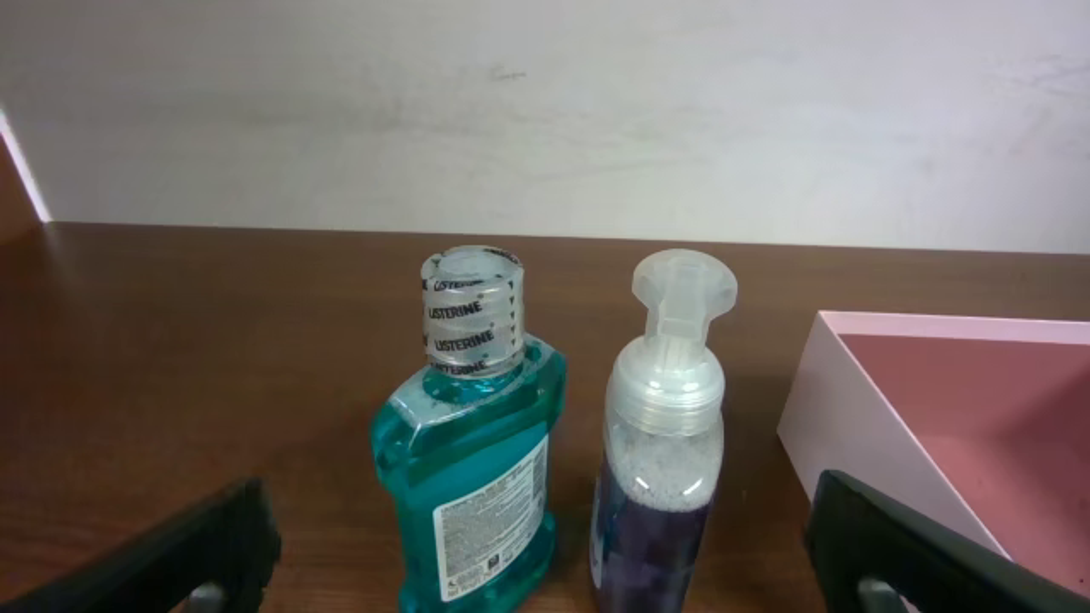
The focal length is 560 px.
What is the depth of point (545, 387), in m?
0.195
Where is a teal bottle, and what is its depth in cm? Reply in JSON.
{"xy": [464, 424], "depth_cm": 17.4}
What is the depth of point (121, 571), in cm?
6.3
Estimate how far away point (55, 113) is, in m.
0.559
